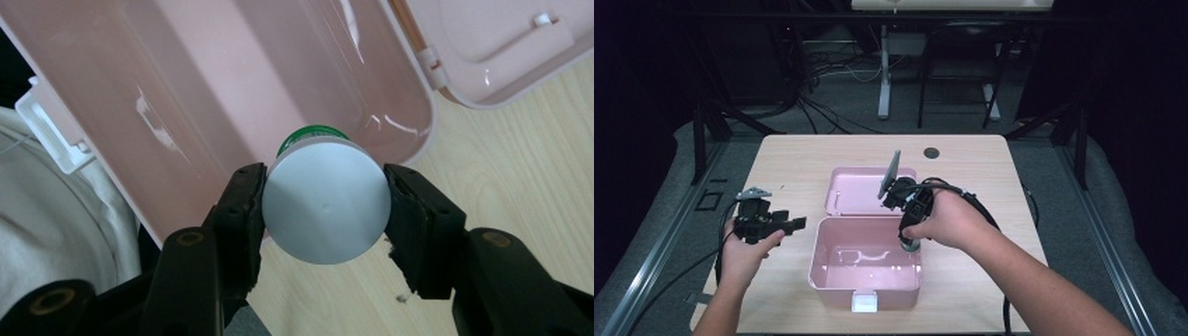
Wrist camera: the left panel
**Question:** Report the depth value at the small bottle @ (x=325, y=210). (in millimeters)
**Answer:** 91

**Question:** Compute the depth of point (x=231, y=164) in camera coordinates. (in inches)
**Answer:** 11

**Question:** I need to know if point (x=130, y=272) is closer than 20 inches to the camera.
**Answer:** yes

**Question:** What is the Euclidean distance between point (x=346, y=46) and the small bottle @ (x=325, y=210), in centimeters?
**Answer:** 21

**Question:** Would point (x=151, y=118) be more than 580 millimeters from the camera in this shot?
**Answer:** no

